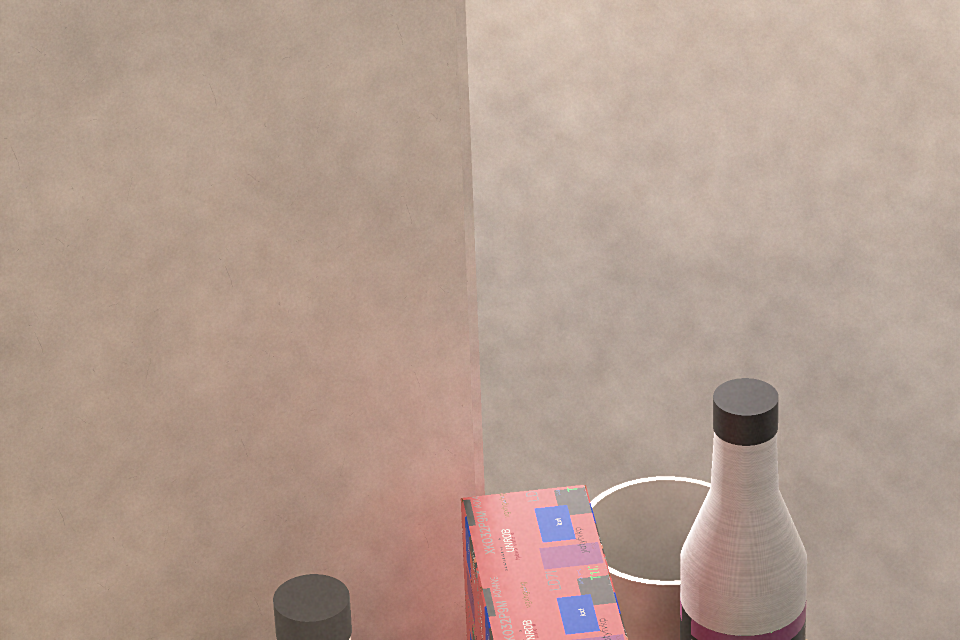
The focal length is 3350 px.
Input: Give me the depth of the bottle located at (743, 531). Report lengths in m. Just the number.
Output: 1.55
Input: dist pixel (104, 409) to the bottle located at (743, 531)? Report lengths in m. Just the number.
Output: 0.31
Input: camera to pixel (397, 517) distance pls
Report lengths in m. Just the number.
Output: 1.58
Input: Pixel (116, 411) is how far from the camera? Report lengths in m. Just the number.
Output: 1.46
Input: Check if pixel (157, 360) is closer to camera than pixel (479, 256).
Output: Yes
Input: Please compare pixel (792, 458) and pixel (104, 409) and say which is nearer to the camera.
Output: pixel (104, 409)
